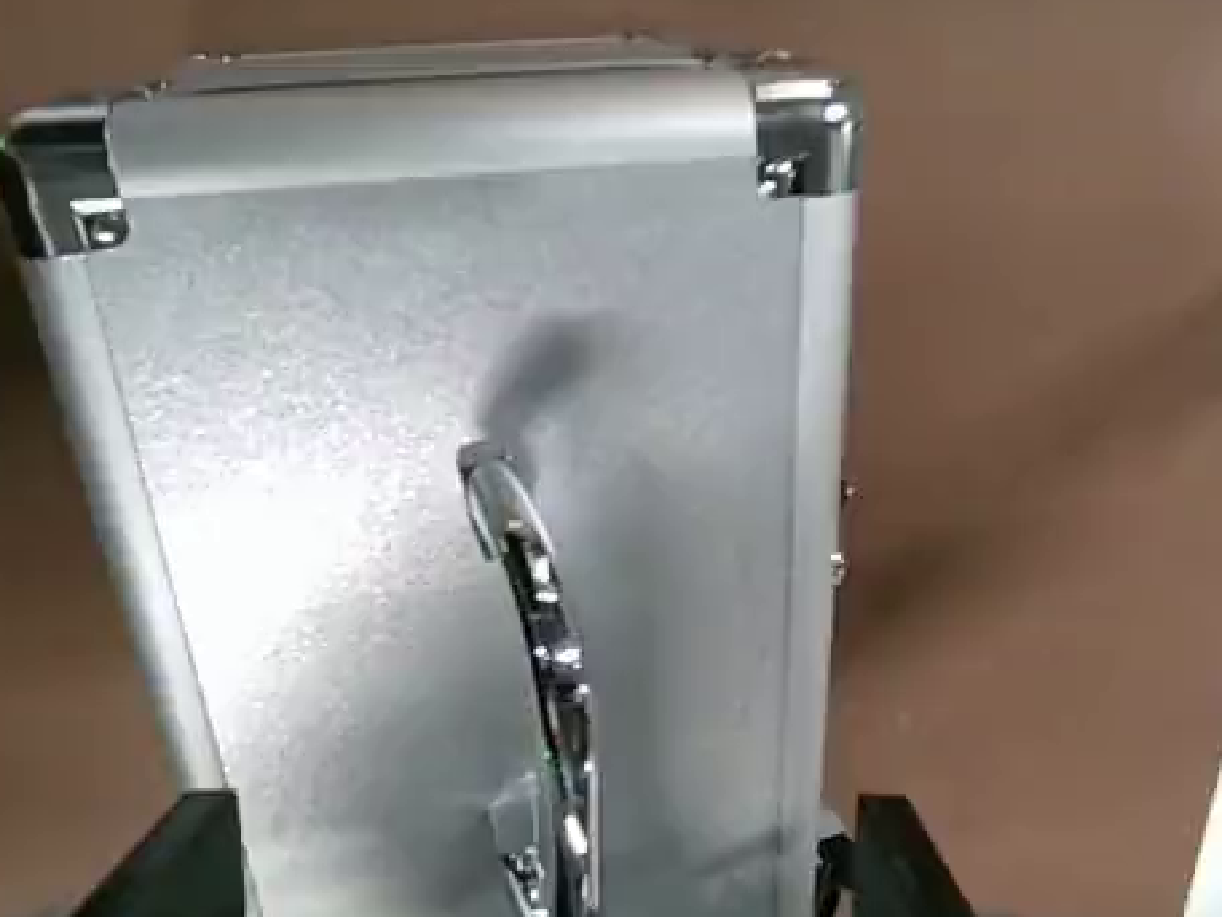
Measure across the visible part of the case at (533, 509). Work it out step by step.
Real size ≈ 15.0 cm
Edges: (118, 584), (841, 455)
Apparent size = √((841 − 118)² + (584 − 455)²) = 734 px
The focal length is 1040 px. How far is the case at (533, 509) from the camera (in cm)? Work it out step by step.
Depth = focal length × real size ÷ apparent size = 1040 × 15.0 ÷ 734 = 21.3 cm
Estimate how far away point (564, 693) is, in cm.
18.2
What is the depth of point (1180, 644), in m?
0.481
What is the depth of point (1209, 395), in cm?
42.3
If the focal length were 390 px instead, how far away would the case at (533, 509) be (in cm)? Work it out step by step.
Depth = focal length × real size ÷ apparent size = 390 × 15.0 ÷ 734 = 8.0 cm
